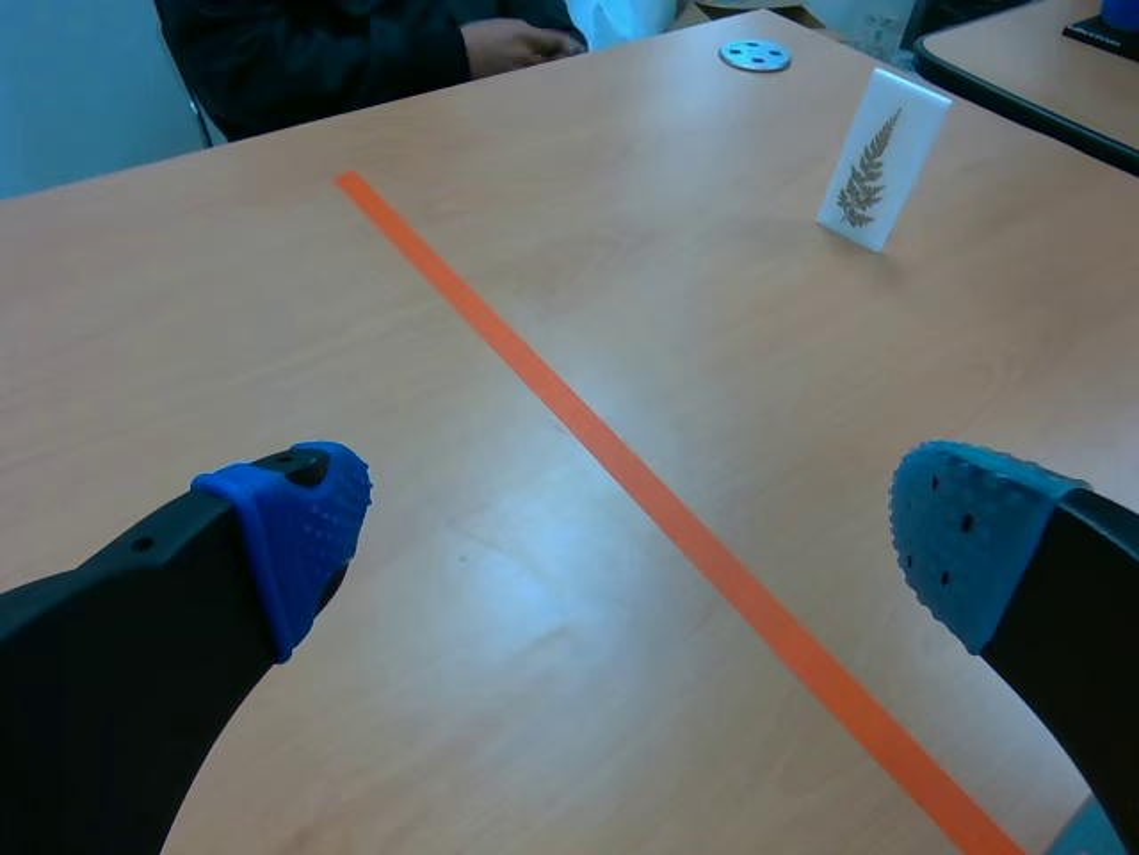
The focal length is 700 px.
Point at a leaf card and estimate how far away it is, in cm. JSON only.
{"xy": [876, 161], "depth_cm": 48.7}
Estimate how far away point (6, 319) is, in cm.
42.7
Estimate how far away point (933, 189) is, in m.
0.582
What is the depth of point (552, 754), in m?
0.285
